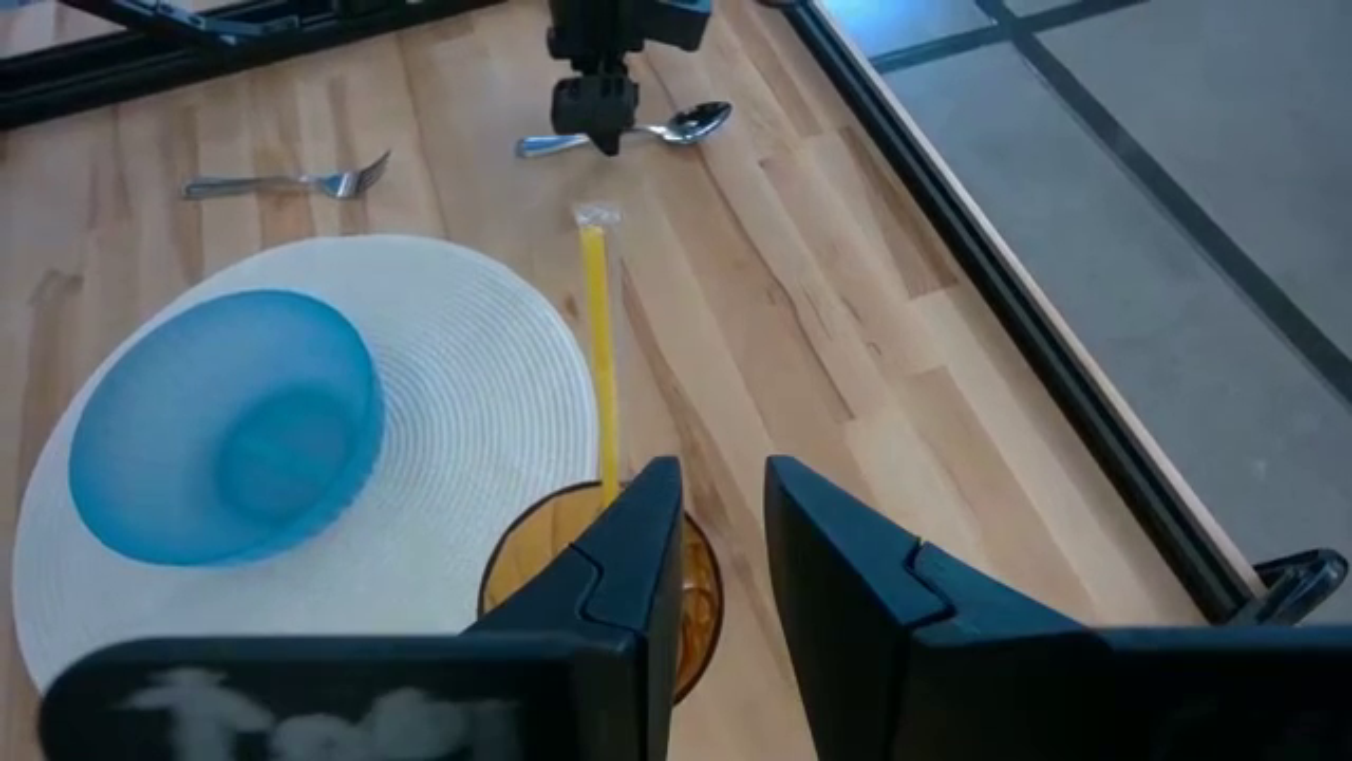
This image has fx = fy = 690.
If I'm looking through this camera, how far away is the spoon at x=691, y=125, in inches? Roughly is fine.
I'd say 22 inches.
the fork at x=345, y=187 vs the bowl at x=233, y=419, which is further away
The more distant is the fork.
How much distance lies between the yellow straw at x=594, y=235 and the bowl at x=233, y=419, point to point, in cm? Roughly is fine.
Best guess: 37 centimetres.
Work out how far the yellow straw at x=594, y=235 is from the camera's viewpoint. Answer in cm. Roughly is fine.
The yellow straw at x=594, y=235 sits about 20 centimetres away.
